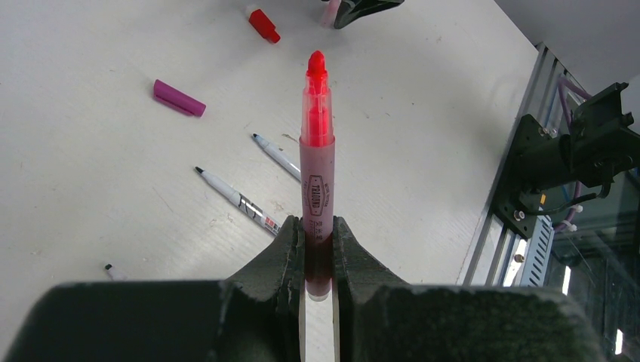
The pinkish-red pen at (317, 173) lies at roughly 10 centimeters from the camera.
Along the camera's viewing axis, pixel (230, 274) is 25 centimeters out.
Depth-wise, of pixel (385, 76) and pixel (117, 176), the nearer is pixel (117, 176).
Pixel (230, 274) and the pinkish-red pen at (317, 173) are 18 centimeters apart.
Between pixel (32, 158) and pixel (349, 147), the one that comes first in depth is pixel (32, 158).
